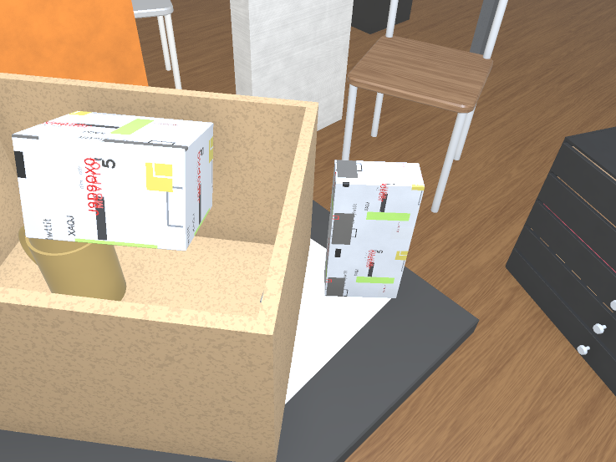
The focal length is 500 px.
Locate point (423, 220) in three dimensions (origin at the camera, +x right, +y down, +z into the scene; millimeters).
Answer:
(433, -41, 1875)

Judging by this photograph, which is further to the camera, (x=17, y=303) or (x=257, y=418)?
(x=257, y=418)

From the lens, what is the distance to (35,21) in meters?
0.83

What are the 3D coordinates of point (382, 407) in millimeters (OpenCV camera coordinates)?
(78, 185, 526)

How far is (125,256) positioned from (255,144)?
240 mm

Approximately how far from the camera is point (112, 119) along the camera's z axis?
0.53 meters

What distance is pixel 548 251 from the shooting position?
1495mm

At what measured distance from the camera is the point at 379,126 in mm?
2328

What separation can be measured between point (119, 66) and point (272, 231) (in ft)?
1.81

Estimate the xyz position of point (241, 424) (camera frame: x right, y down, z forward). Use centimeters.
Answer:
(-5.6, 16.3, 42.2)

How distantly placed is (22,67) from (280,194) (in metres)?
0.57

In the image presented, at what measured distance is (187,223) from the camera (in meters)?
0.47

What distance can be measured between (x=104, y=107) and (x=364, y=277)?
1.176 feet

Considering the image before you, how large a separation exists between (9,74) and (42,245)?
0.637ft

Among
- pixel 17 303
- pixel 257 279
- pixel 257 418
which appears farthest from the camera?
pixel 257 279

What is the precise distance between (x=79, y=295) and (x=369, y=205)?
336 mm

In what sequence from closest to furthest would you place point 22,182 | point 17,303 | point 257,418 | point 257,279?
point 17,303
point 257,418
point 22,182
point 257,279

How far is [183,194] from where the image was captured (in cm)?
45.5

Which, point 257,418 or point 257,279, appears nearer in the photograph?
point 257,418

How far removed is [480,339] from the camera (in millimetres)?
1503

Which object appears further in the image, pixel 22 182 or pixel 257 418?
pixel 22 182

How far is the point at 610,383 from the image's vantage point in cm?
138.4

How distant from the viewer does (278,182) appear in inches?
23.90
